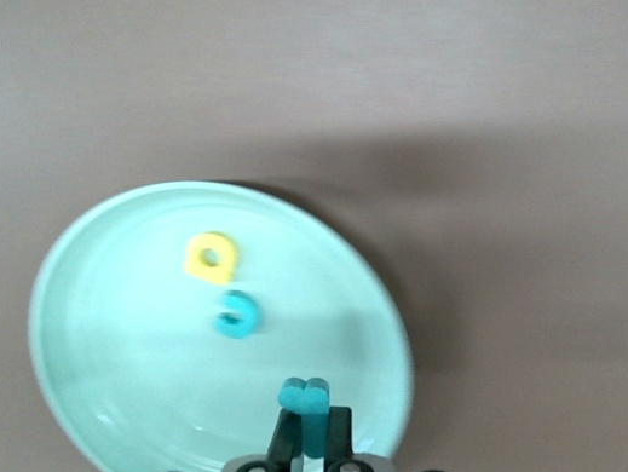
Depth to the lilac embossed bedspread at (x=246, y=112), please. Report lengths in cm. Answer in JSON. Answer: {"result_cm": null}
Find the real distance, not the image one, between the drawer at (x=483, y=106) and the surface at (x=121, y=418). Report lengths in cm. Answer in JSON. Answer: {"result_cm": null}
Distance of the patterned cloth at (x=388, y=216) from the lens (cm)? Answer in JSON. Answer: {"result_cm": null}
